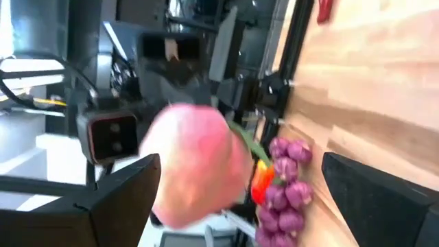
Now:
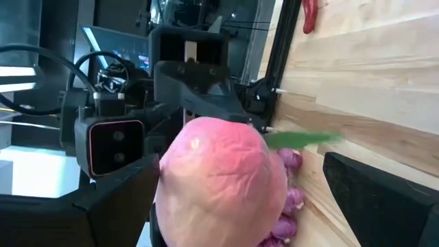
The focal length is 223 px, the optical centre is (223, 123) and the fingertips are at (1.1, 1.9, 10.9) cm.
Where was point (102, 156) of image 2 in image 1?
[102, 145]
